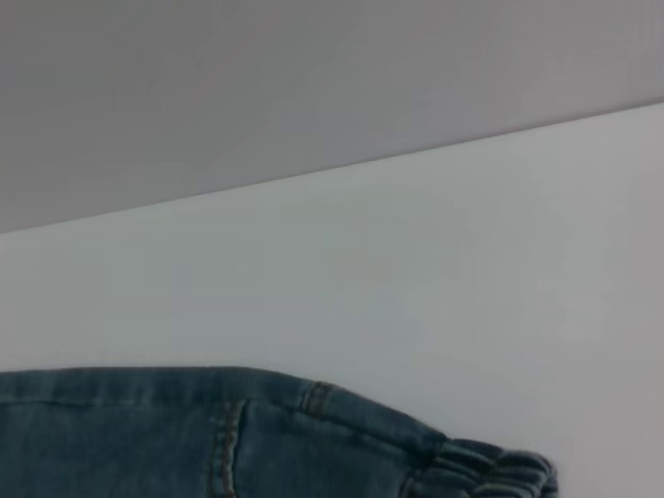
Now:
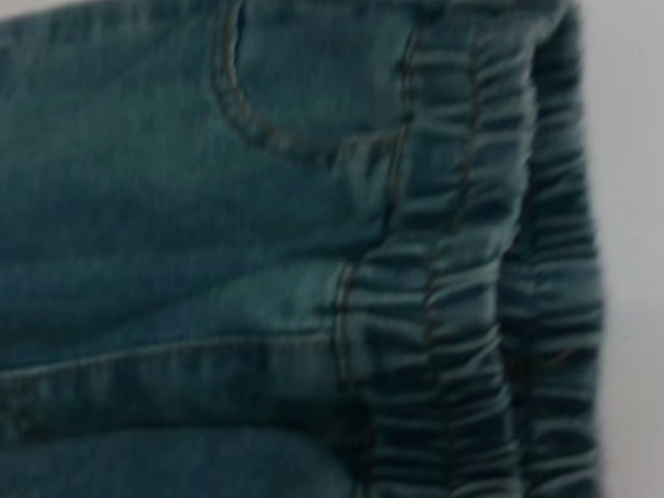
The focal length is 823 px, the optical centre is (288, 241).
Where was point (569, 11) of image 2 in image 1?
[549, 479]
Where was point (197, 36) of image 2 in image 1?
[197, 429]
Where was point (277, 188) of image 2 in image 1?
out of view
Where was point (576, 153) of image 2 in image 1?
out of view
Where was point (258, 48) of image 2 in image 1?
[256, 455]
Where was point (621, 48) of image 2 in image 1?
out of view
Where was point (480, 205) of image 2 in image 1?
out of view
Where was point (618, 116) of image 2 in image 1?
out of view
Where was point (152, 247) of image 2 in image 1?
out of view
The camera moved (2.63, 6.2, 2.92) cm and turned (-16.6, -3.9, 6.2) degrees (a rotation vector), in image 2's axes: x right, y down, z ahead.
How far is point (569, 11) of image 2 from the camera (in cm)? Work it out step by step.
Match in image 1: (549, 479)
Lens distortion: small
Without the rotation = (549, 479) rotated by (16.6, 3.9, -6.2) degrees = (613, 205)
Parallax in y = 205 - 11 = 194 px
Pixels from centre = 205 - 241 = -36 px
Depth = (focal length * move down - pixels from centre * move ahead) / parallax = (823 * 6.2 - (-36) * 2.92) / 194 = (5102.6 - (-105.12)) / 194 = 5207.72 / 194 = 26.8 cm
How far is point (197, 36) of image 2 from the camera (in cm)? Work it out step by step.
Match in image 1: (197, 429)
Lens distortion: small
Without the rotation = (197, 429) rotated by (16.6, 3.9, -6.2) degrees = (263, 193)
Parallax in y = 193 - 36 = 157 px
Pixels from centre = 193 - 241 = -48 px
Depth = (focal length * move down - pixels from centre * move ahead) / parallax = (823 * 6.2 - (-48) * 2.92) / 157 = (5102.6 - (-140.16)) / 157 = 5242.76 / 157 = 33.4 cm
